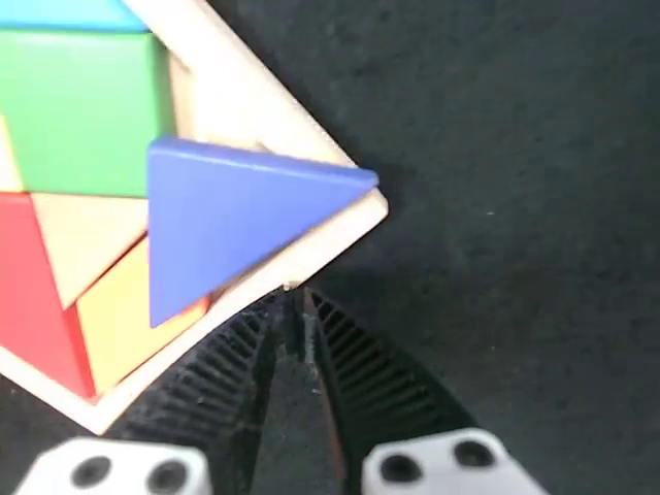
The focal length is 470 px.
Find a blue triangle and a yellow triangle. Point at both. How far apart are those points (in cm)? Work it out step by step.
Blue triangle: at (228, 206), depth ~ 11.0 cm
Yellow triangle: at (88, 231), depth ~ 12.2 cm
Gap across the image ~ 3.9 cm
Depth gap = 12.2 - 11.0 = 1.2 cm
Distance = sqrt(gap across the image**2 + depth gap**2) = sqrt(3.9**2 + 1.2**2) = 4.1 cm
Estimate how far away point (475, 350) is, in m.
0.141
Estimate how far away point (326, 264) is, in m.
0.127
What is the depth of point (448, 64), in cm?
10.4
